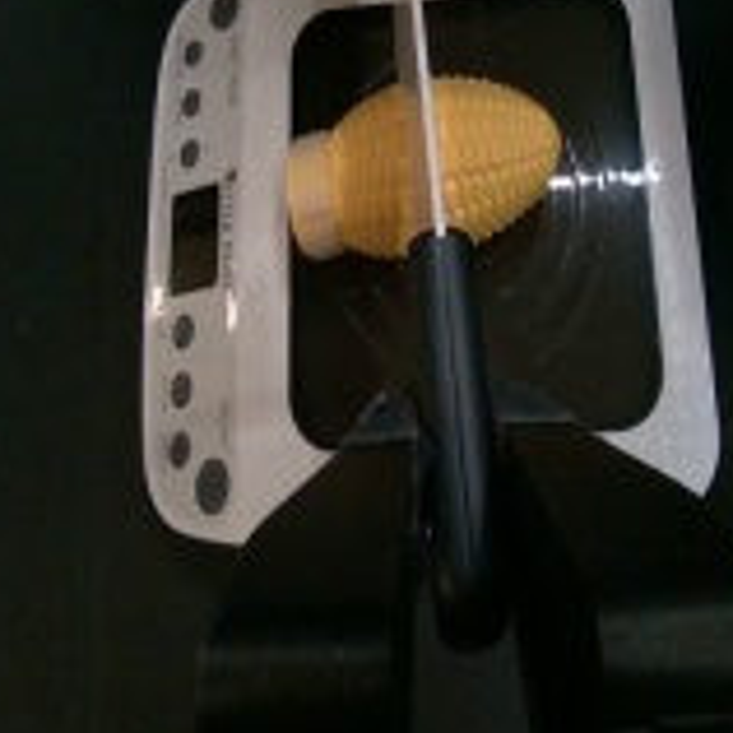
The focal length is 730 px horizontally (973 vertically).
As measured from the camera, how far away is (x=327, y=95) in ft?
0.825

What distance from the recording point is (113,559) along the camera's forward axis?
0.258 m

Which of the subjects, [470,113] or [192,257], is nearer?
[470,113]

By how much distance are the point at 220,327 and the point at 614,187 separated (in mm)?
133

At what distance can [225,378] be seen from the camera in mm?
242

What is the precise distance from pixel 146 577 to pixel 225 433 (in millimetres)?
50

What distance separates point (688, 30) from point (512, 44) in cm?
7.2

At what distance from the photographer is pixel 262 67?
25.4cm

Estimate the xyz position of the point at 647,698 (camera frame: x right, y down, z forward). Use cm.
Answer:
(2.8, 2.4, 7.1)

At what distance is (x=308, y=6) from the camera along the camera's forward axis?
0.255 metres

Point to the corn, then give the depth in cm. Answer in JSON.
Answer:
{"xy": [489, 155], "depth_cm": 20.3}

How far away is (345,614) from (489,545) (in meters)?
0.039

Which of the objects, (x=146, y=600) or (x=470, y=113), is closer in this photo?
(x=470, y=113)

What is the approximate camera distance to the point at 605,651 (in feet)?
0.251

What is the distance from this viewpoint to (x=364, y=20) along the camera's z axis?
251 mm

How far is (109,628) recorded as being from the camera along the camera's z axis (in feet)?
0.832

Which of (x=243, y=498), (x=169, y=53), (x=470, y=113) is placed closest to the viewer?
(x=470, y=113)

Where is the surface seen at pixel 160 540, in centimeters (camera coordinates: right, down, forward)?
(-7.0, 4.4, 25.7)
